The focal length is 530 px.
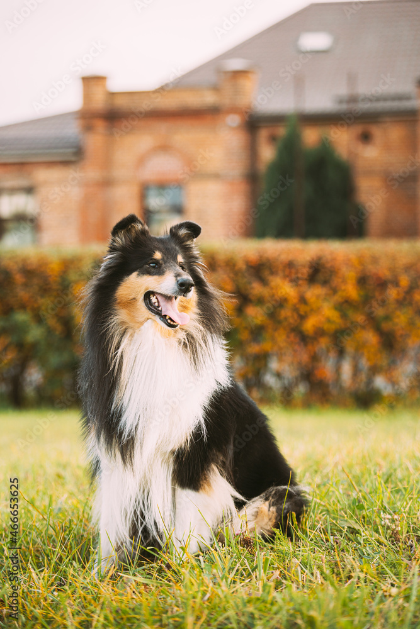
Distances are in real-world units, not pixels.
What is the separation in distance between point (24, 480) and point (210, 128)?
48.6ft

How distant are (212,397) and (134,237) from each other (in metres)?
0.93

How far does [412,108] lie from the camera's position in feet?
52.4

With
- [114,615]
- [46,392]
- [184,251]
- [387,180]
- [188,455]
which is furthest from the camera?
[387,180]

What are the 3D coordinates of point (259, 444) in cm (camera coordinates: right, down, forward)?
(26, 68, 281)

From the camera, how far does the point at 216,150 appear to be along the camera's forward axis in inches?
666

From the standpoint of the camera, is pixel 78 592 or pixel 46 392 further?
pixel 46 392

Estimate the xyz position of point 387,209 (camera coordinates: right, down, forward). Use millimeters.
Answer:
(5509, -3253, 16594)

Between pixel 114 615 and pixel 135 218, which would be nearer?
pixel 114 615

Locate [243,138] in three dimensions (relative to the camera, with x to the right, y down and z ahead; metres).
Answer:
(1.04, -5.49, 16.69)

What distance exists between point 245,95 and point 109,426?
51.4 ft

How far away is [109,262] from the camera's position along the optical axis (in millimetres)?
2734

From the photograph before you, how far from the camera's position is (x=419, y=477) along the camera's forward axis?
325 centimetres

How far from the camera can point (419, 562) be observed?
2268mm

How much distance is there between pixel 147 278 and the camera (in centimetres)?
267

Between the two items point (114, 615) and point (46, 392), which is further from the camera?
point (46, 392)

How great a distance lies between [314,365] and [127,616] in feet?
20.2

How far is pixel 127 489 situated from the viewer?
2.55m

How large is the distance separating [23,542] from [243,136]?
15.6 meters

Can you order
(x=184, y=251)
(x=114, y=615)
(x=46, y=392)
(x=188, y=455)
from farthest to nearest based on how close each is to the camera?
(x=46, y=392) → (x=184, y=251) → (x=188, y=455) → (x=114, y=615)

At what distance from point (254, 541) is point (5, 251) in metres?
7.23

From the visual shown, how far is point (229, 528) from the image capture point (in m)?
2.52

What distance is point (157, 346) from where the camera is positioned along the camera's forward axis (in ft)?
8.66
